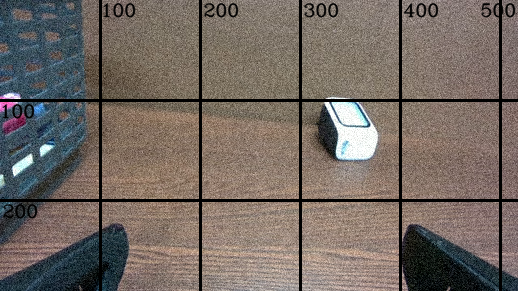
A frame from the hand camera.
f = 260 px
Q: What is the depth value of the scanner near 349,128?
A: The camera depth at the scanner near 349,128 is 50 centimetres.
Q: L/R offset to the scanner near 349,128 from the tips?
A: The lateral move that lines the hand up with the scanner near 349,128 is 17 centimetres right.
